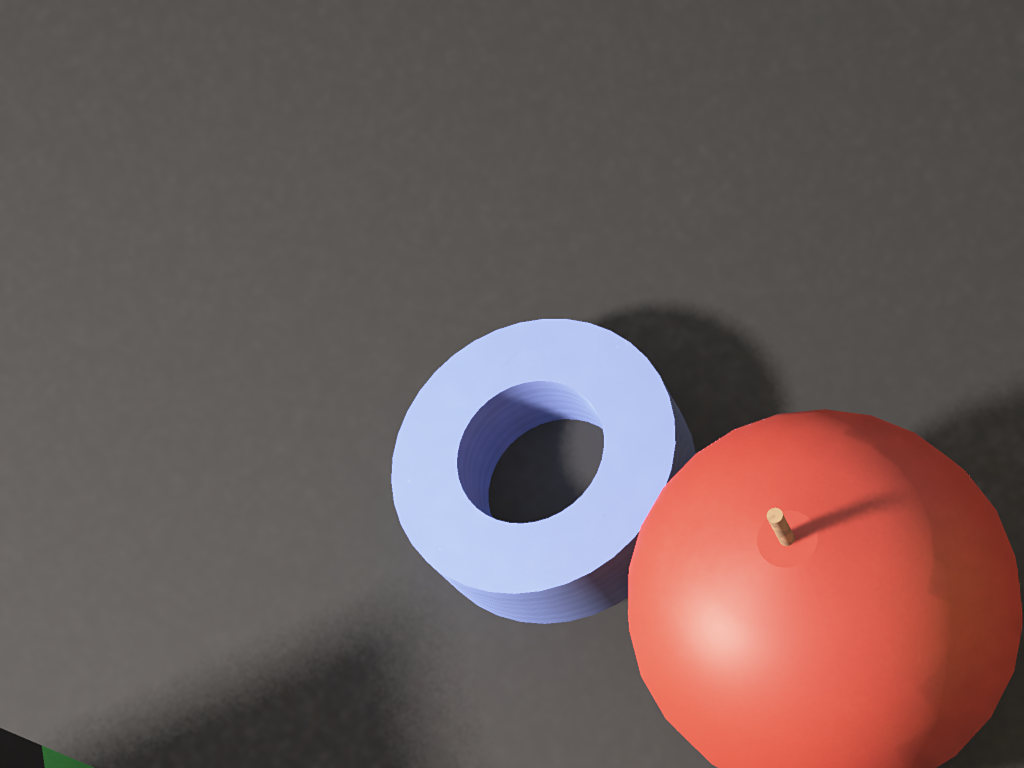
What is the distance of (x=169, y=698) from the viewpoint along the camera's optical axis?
34.9cm

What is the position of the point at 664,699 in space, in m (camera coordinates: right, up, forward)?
(0.026, -0.053, 0.266)

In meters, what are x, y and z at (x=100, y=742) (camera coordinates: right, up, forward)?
(-0.091, -0.080, 0.350)

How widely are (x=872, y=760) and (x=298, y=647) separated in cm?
13.9

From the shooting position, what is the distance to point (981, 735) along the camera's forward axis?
0.944 feet

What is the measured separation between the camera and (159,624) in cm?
35.9

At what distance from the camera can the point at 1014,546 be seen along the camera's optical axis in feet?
0.988

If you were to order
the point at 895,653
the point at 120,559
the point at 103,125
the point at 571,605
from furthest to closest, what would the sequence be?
1. the point at 103,125
2. the point at 120,559
3. the point at 571,605
4. the point at 895,653

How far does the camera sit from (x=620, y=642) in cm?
31.9

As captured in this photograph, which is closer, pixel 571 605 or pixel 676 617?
pixel 676 617

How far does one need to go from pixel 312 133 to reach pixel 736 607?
8.21 inches

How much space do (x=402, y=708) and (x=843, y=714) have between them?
113 millimetres

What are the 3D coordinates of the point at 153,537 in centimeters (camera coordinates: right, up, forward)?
(-8.4, -3.6, 37.0)

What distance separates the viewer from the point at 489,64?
401 mm

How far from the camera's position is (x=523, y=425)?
1.136ft

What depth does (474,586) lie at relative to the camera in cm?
31.5

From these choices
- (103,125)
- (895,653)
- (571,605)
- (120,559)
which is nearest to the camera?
(895,653)

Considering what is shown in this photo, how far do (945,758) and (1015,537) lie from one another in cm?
5.8

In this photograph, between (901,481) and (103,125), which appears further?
(103,125)

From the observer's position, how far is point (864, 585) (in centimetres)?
24.5

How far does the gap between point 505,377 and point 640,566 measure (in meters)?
0.076

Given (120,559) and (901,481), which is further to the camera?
(120,559)

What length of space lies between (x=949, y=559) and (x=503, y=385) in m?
0.114
